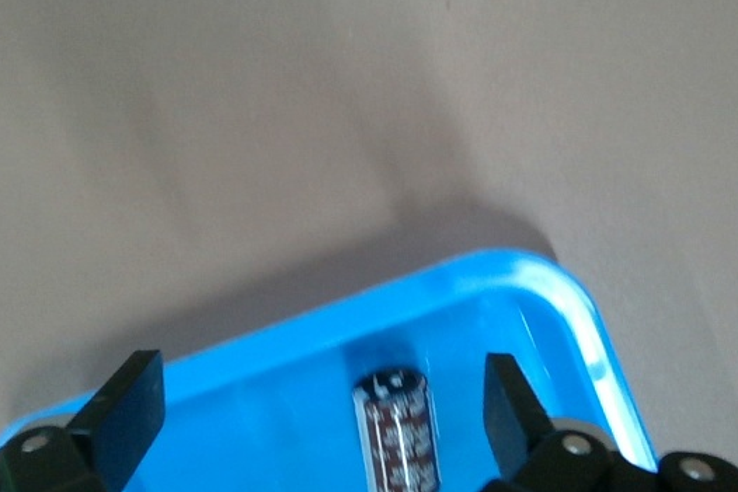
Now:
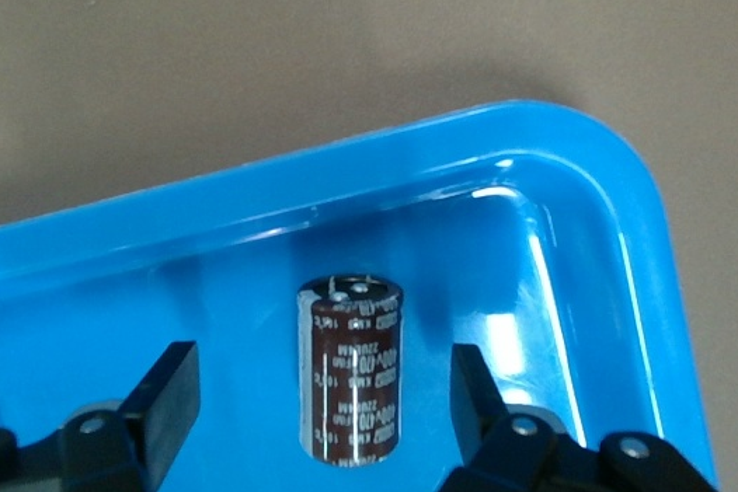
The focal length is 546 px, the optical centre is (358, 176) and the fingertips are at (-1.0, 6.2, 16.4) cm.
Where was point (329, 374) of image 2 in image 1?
[383, 450]
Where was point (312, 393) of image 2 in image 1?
[373, 464]
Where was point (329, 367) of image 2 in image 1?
[382, 446]
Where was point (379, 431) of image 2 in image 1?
[424, 485]
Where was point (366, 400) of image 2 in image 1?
[412, 465]
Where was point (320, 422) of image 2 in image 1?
[382, 484]
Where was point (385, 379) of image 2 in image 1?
[422, 449]
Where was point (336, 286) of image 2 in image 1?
[378, 382]
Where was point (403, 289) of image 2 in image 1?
[427, 379]
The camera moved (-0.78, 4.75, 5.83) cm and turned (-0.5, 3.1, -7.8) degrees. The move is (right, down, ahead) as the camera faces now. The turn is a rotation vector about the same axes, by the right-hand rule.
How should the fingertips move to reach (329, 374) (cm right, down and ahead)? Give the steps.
Same point in image 1: (383, 450)
Lens distortion: small
With the camera's turn undone = (383, 450) rotated by (0.5, -3.1, 7.8) degrees = (317, 443)
Parallax in y = 443 - 374 = 69 px
Pixels from centre = 443 - 176 = 267 px
Depth = (focal length × move down - pixels from centre × move ahead) / parallax = (546 × 4.75 - 267 × 5.83) / 69 = (2593.5 - 1556.61) / 69 = 1036.89 / 69 = 15.0 cm
Right of the camera = (x - centre x) × depth / focal length = (329 - 358) × 15.0 / 546 = -0.8 cm
Down from the camera = (y - centre y) × depth / focal length = (374 - 176) × 15.0 / 546 = 5.4 cm
From the fingertips = (right, down, depth) - fingertips = (-0.8, 5.4, 15.0) - (-1.0, 6.2, 16.4) = (0.2, -0.8, -1.4) cm
Between the fingers? yes
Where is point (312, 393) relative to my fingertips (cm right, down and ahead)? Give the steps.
Same point in image 1: (373, 464)
Lens distortion: small
With the camera's turn undone = (373, 464) rotated by (0.5, -3.1, 7.8) degrees = (305, 456)
Parallax in y = 456 - 393 = 63 px
Pixels from centre = 456 - 176 = 280 px
Depth = (focal length × move down - pixels from centre × move ahead) / parallax = (546 × 4.75 - 280 × 5.83) / 63 = (2593.5 - 1632.4) / 63 = 961.1 / 63 = 15.3 cm
Right of the camera = (x - centre x) × depth / focal length = (312 - 358) × 15.3 / 546 = -1.3 cm
Down from the camera = (y - centre y) × depth / focal length = (393 - 176) × 15.3 / 546 = 6.1 cm
From the fingertips = (right, down, depth) - fingertips = (-1.3, 6.1, 15.3) - (-1.0, 6.2, 16.4) = (-0.3, -0.1, -1.1) cm
Between the fingers? yes
